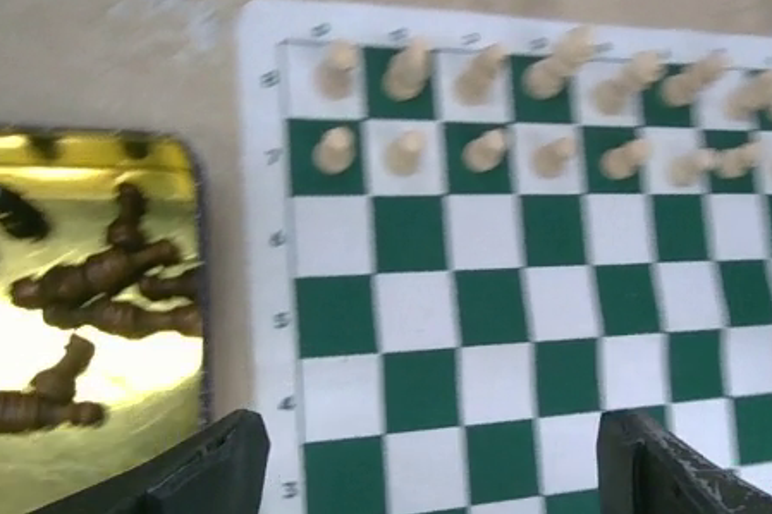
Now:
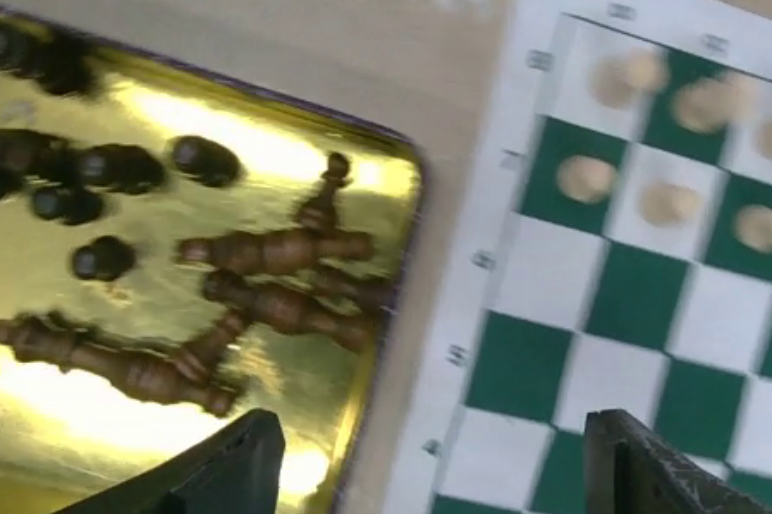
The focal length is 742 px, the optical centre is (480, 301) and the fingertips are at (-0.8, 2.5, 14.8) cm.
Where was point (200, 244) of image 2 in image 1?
[28, 283]
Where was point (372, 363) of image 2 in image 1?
[206, 343]
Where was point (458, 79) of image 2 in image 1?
[210, 110]
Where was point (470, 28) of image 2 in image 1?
[207, 71]
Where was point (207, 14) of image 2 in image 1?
out of view
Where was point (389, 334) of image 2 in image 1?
[213, 314]
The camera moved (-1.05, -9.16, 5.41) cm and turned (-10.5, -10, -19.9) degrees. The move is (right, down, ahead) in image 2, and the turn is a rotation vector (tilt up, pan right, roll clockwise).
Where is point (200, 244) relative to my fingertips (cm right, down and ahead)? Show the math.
Same point in image 1: (28, 283)
Lens distortion: small
With the camera's turn undone = (28, 283) rotated by (10.5, 10, 19.9) degrees = (228, 28)
Shift in y = 28 − 244 = -216 px
Pixels from centre = 28 − 301 = -273 px
Depth = (focal length × move down − pixels from centre × move ahead) / shift = (742 × (-9.16) − (-273) × 5.41) / (-216) = (-6796.72 − (-1476.93)) / (-216) = -5319.79 / (-216) = 24.6 cm
Right of the camera = (x − centre x) × depth / focal length = (200 − 480) × 24.6 / 742 = -9.3 cm
Down from the camera = (y − centre y) × depth / focal length = (244 − 301) × 24.6 / 742 = -1.9 cm
Offset = (right, down, depth) − fingertips = (-9.3, -1.9, 24.6) − (-0.8, 2.5, 14.8) = (-8.5, -4.4, 9.8) cm
If I closed now, would that point be between the fingertips? no
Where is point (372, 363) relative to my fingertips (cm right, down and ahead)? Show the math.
Same point in image 1: (206, 343)
Lens distortion: small
With the camera's turn undone = (206, 343) rotated by (10.5, 10, 19.9) degrees = (365, 139)
Shift in y = 139 − 363 = -224 px
Pixels from centre = 139 − 301 = -162 px
Depth = (focal length × move down − pixels from centre × move ahead) / shift = (742 × (-9.16) − (-162) × 5.41) / (-224) = (-6796.72 − (-876.42)) / (-224) = -5920.3 / (-224) = 26.4 cm
Right of the camera = (x − centre x) × depth / focal length = (372 − 480) × 26.4 / 742 = -3.8 cm
Down from the camera = (y − centre y) × depth / focal length = (363 − 301) × 26.4 / 742 = 2.2 cm
Offset = (right, down, depth) − fingertips = (-3.8, 2.2, 26.4) − (-0.8, 2.5, 14.8) = (-3.0, -0.3, 11.6) cm
If I closed now, would that point be between the fingertips? no
